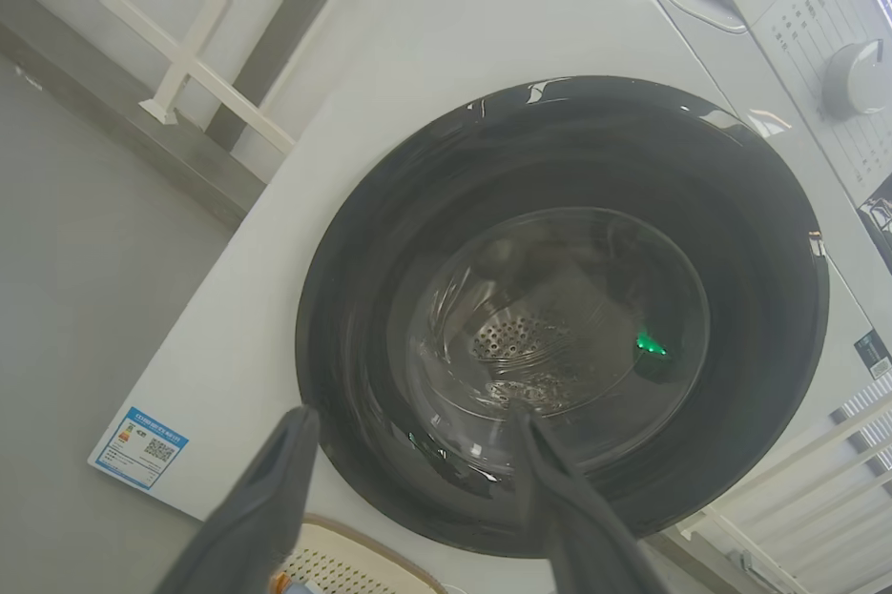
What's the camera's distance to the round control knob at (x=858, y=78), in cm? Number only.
32.4

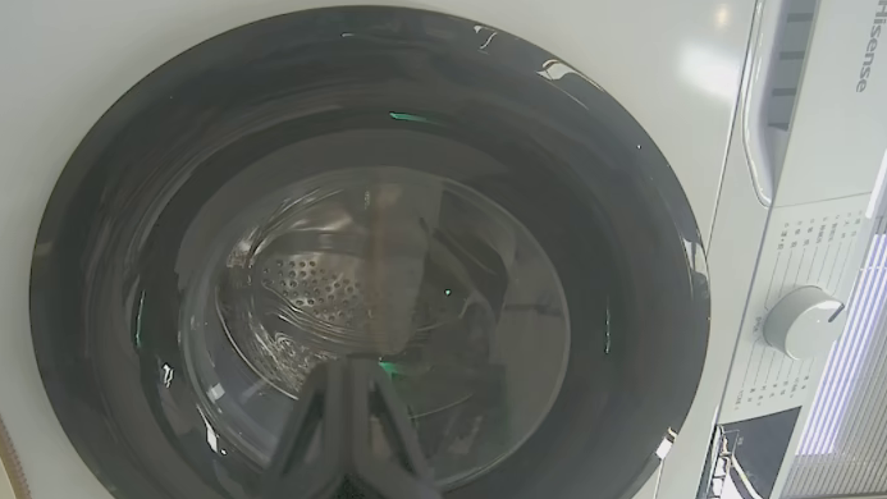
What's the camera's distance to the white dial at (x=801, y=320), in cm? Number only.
43.3

